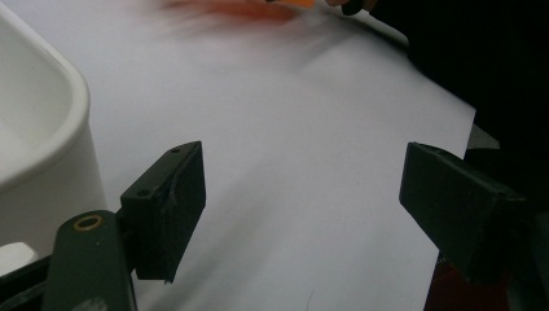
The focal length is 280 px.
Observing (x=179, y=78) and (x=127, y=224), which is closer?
(x=127, y=224)

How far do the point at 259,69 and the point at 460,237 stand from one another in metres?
0.203

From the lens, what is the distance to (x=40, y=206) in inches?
2.42

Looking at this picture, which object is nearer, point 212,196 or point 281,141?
point 212,196

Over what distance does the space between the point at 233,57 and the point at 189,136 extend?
0.323 ft

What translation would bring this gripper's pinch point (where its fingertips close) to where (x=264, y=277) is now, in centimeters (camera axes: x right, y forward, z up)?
(-1.5, 2.9, -5.6)

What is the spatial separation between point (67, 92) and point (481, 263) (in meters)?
0.111

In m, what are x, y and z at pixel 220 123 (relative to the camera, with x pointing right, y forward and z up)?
(-0.036, 0.194, 0.021)

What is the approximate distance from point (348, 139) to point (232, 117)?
0.093 meters

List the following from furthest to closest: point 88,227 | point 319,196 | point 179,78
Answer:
point 179,78 → point 319,196 → point 88,227

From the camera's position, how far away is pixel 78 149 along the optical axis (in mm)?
62

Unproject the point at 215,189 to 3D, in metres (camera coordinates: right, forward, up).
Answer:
(-0.033, 0.162, -0.020)

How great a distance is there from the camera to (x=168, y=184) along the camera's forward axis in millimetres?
72

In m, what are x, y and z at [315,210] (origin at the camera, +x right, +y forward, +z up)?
(0.026, 0.174, -0.035)

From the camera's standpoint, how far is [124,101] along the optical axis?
0.181 metres

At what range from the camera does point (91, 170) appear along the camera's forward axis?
75 millimetres

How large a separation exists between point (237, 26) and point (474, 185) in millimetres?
258

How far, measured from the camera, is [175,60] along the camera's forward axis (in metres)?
0.219

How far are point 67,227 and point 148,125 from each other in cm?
12.4

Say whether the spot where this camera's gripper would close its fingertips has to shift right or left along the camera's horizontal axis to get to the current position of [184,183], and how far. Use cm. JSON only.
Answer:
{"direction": "left", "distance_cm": 3.7}

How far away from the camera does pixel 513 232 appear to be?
6.7 cm

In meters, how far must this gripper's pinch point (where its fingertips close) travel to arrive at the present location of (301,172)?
0.077

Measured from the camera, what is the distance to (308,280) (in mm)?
147

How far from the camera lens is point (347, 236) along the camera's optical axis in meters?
0.170

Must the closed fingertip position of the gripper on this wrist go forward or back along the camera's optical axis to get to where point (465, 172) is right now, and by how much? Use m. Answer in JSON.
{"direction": "back", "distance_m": 0.037}

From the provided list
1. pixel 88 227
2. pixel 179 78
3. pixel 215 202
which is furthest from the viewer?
pixel 179 78

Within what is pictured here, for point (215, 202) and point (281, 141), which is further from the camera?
point (281, 141)
